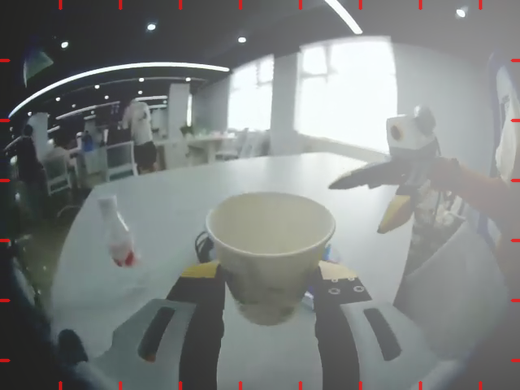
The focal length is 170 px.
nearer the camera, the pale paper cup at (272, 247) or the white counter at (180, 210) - The pale paper cup
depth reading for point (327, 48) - 1.99 m
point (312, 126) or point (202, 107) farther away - Point (202, 107)
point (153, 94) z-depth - 4.68 m
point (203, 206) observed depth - 0.55 m
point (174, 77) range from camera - 3.83 m
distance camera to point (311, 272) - 0.09 m
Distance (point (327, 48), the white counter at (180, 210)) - 3.12 m
